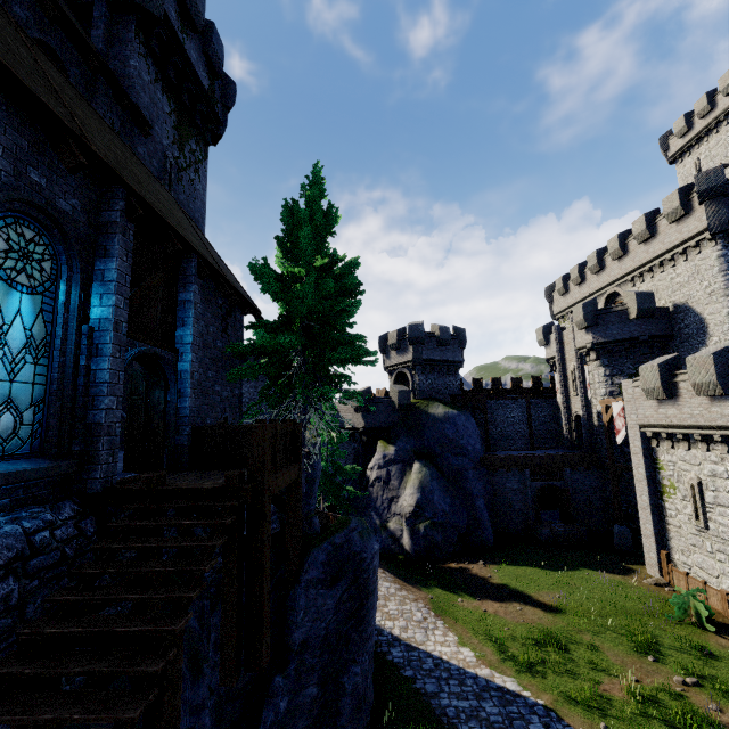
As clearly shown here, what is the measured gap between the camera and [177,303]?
32.8 ft

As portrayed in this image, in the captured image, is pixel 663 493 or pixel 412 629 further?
pixel 663 493

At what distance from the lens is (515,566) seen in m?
21.7

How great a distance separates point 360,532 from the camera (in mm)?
10594

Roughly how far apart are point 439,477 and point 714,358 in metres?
16.7

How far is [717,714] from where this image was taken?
36.2 feet

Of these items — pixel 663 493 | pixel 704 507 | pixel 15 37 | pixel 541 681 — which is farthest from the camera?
pixel 663 493

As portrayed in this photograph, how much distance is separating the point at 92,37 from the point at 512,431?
37.6 meters

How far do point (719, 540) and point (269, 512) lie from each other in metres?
21.1

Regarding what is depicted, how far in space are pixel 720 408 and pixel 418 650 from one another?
16348 millimetres

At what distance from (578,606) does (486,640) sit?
550 cm

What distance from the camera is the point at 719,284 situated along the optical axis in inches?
885

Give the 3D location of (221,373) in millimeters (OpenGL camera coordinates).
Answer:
(-5025, -300, -12812)

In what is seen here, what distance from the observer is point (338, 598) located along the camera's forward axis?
366 inches

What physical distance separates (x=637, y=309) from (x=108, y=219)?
30.6 m

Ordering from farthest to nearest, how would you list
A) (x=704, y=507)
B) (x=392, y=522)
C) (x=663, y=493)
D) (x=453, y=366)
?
1. (x=453, y=366)
2. (x=392, y=522)
3. (x=663, y=493)
4. (x=704, y=507)

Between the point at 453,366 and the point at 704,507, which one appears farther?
the point at 453,366

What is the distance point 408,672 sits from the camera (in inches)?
522

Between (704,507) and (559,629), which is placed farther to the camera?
(704,507)

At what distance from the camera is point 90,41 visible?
12.4 m

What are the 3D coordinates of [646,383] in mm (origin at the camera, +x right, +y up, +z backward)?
(14913, -994, -19281)

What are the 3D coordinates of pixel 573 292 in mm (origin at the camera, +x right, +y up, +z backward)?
(21647, 7491, -37750)

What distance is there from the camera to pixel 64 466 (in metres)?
5.98
